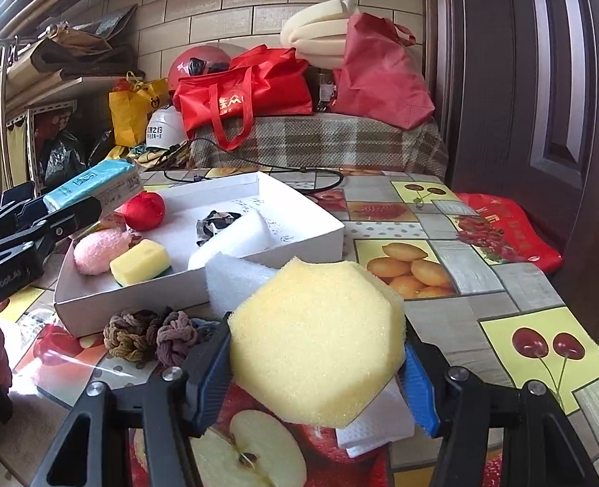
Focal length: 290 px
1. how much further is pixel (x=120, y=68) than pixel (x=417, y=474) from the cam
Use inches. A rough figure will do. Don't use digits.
twenty-eight inches
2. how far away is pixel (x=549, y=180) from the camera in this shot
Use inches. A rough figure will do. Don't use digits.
eighteen inches
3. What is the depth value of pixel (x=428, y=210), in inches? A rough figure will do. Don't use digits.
seventeen inches
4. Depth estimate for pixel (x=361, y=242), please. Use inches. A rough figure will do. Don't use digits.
fourteen inches
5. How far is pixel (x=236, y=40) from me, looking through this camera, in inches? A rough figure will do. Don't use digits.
thirty-five inches
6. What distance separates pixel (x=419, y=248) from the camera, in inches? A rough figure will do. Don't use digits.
thirteen inches
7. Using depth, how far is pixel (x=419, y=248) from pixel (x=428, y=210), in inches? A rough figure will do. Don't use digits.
five inches
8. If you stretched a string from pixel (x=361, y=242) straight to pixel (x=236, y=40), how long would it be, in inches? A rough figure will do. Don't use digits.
forty inches
